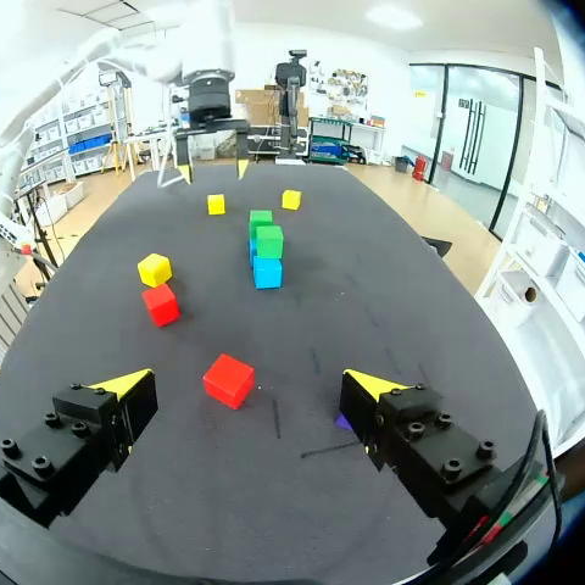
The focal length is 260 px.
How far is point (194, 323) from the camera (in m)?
0.272
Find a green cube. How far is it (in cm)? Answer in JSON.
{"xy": [269, 240], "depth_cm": 29.6}
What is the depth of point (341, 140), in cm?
372.9
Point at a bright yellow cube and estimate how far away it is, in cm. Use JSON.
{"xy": [291, 198], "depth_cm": 48.7}
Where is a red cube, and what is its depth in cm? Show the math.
Pixel: (159, 299)
Edge pixels: (154, 287), (170, 322)
Span in pixels = √((170 − 154)² + (322 − 287)²) = 38 px
Physical span ≈ 4.1 cm
Depth = focal length × physical span / span in pixels = 260 × 4.1 / 38 = 28.1 cm
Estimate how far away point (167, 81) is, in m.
0.345
